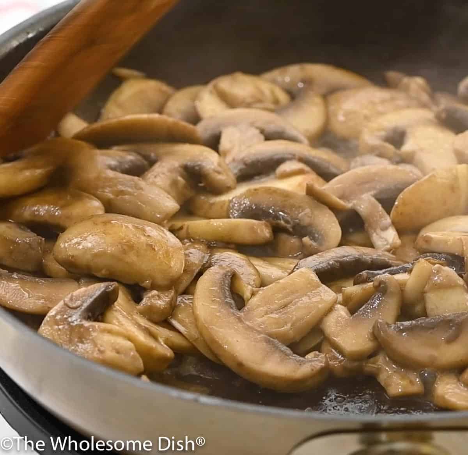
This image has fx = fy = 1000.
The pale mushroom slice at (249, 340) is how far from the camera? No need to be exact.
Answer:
26 cm
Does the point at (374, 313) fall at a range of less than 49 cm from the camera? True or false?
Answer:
true
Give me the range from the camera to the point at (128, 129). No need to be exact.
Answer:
34 cm
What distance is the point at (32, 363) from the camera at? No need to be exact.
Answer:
24 cm
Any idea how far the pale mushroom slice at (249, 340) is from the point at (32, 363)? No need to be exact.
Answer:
6 cm
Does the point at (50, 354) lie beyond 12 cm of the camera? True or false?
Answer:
true
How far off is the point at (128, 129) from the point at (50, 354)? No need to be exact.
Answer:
13 cm
